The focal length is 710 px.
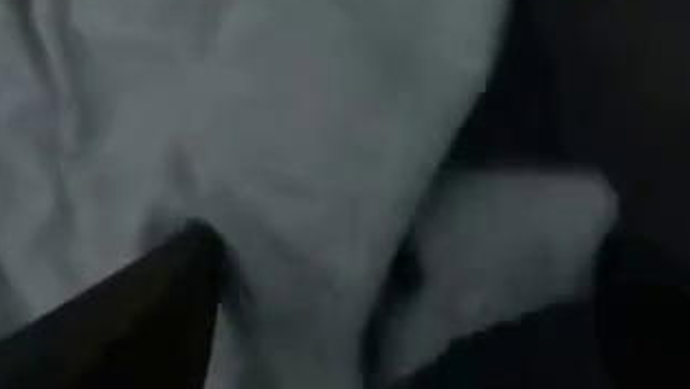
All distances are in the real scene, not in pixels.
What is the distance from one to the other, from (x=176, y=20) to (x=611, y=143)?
97mm

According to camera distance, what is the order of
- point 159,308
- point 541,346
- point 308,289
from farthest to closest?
point 541,346 > point 308,289 > point 159,308

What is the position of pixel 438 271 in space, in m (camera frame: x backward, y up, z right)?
(-0.109, -0.011, 0.014)

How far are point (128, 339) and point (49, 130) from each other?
0.103 metres

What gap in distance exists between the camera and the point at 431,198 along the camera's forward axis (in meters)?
0.111

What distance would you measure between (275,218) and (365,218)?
14 millimetres

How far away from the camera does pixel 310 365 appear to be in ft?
0.359

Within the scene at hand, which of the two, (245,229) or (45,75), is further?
(45,75)

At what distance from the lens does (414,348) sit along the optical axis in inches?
4.35

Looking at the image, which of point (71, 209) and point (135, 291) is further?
point (71, 209)

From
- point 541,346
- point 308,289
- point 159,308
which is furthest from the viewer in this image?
point 541,346

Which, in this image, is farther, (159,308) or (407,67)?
(407,67)

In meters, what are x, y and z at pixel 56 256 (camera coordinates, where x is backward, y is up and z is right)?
(-0.153, -0.013, -0.061)

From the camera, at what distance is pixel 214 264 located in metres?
0.102

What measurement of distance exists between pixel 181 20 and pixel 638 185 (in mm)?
103

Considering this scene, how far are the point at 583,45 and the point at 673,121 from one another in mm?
25

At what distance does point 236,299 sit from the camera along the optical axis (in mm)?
112

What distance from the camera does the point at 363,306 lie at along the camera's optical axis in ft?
0.343

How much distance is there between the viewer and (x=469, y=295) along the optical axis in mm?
109

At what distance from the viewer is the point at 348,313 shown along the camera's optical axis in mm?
105

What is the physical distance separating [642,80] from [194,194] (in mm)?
101

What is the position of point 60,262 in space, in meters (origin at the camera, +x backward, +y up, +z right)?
(-0.152, -0.014, -0.060)

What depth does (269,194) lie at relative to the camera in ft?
0.362
